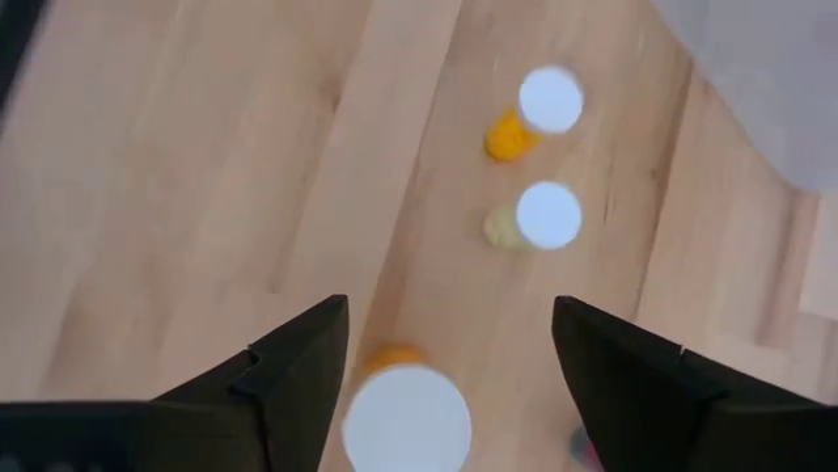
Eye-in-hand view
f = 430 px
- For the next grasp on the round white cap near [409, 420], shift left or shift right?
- Left, that's it.
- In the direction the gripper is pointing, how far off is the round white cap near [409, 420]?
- 0.023m forward.
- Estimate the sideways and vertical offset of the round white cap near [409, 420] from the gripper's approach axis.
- Go 0.013m left and 0.058m down.
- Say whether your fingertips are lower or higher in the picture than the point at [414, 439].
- In the picture, the fingertips appear higher than the point at [414, 439].
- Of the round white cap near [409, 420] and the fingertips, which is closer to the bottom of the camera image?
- The round white cap near [409, 420] is nearer the bottom of the camera image than the fingertips.
